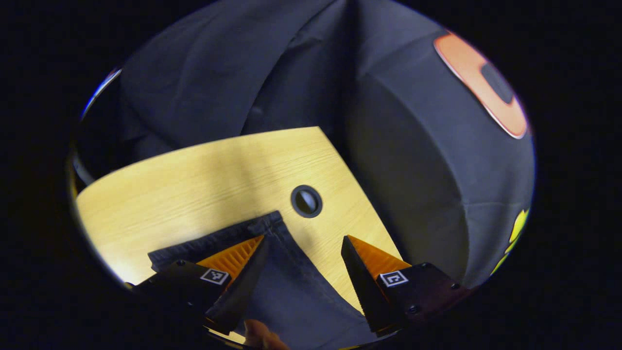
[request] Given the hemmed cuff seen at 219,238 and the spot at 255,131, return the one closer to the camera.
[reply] hemmed cuff seen at 219,238
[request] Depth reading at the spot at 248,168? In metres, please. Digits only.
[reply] 0.272
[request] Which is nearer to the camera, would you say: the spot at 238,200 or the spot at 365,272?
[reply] spot at 365,272
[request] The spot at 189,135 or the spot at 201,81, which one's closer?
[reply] spot at 201,81
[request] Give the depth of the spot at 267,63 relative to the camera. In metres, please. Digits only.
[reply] 0.337
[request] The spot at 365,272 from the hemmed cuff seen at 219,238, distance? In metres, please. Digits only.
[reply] 0.200
